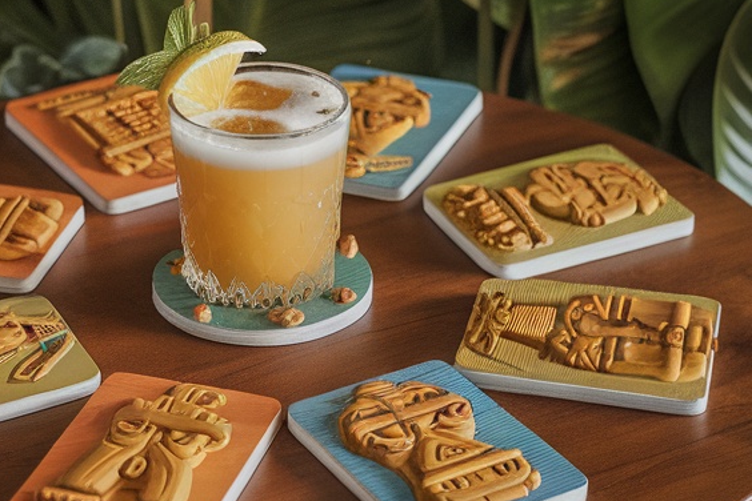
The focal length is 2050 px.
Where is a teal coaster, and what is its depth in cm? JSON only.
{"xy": [262, 320], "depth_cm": 95.4}
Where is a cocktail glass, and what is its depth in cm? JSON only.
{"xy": [263, 187], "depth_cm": 94.0}
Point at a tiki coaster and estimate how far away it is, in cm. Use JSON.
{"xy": [436, 457], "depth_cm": 82.9}
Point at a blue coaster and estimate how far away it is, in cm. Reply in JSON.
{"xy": [398, 489], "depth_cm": 82.7}
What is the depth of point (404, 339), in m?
0.942
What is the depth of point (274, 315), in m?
0.955
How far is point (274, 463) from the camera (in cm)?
85.9
